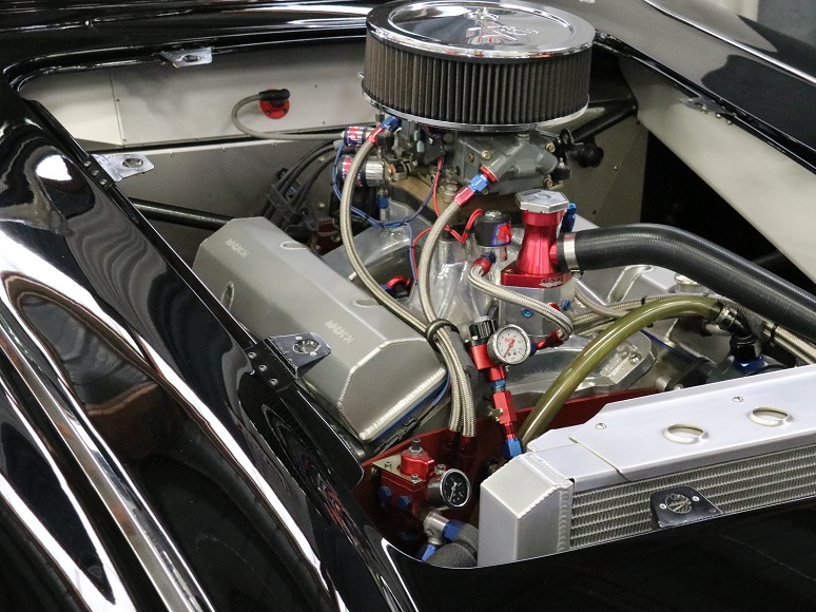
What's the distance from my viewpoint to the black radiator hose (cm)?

The black radiator hose lies at roughly 215 centimetres from the camera.

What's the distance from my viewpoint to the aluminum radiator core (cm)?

The aluminum radiator core lies at roughly 176 centimetres from the camera.

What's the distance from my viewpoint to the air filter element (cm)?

The air filter element lies at roughly 221 centimetres from the camera.

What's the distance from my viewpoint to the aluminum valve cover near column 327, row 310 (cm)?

The aluminum valve cover near column 327, row 310 lies at roughly 224 centimetres from the camera.

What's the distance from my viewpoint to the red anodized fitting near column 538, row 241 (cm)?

The red anodized fitting near column 538, row 241 lies at roughly 229 centimetres from the camera.

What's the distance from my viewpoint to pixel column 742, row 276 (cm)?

Pixel column 742, row 276 lies at roughly 214 centimetres from the camera.

